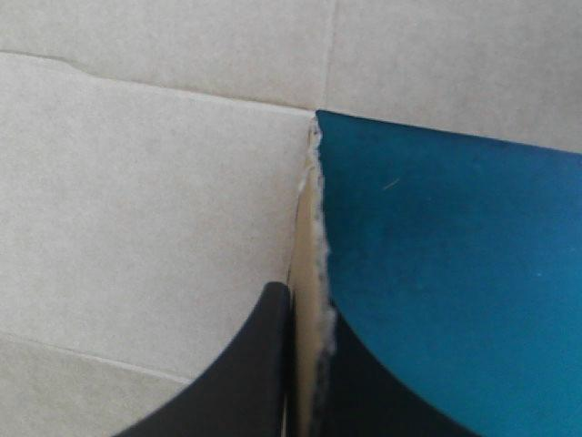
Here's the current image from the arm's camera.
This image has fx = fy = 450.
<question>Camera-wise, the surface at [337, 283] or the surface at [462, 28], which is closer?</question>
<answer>surface at [462, 28]</answer>
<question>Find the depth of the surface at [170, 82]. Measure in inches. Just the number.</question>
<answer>5.2</answer>
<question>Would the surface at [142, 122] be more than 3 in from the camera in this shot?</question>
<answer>Yes.</answer>
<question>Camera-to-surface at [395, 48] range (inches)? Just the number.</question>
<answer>4.5</answer>
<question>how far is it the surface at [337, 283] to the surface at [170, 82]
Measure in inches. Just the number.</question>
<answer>3.2</answer>
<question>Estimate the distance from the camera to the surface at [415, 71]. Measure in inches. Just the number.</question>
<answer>4.5</answer>
